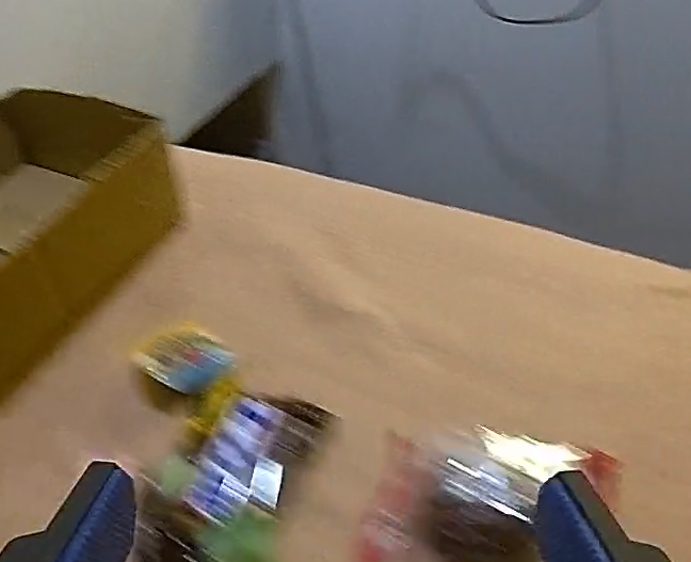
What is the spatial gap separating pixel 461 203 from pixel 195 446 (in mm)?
676

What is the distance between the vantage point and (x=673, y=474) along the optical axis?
0.229 metres

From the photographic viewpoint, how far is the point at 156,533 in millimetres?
213

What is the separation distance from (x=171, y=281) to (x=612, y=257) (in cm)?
22.8

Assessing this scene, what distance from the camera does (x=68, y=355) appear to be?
0.972 ft

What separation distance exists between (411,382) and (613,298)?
0.367 feet

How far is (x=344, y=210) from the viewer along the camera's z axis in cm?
36.1

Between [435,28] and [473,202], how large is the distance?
238mm

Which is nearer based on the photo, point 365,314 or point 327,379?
point 327,379

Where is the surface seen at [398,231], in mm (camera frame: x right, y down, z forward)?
(28, -26, 345)

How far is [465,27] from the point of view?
2.288 ft

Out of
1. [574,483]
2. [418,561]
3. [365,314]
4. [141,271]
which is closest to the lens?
[574,483]

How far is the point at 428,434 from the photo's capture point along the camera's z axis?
0.832 ft

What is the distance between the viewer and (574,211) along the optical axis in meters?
0.787

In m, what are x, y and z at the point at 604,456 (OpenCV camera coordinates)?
(0.095, 0.064, 0.223)

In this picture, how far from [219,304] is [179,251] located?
0.052 metres

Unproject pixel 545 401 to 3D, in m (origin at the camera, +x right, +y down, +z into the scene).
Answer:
(0.083, 0.049, 0.260)

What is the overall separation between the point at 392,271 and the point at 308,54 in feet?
1.866

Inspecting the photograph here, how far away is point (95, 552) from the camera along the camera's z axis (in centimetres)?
8.7

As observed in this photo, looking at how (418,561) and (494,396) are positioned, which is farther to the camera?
(494,396)

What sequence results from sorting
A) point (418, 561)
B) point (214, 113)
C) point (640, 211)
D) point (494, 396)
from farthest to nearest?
point (214, 113)
point (640, 211)
point (494, 396)
point (418, 561)

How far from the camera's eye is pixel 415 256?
331 mm

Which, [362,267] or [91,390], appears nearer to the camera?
[91,390]
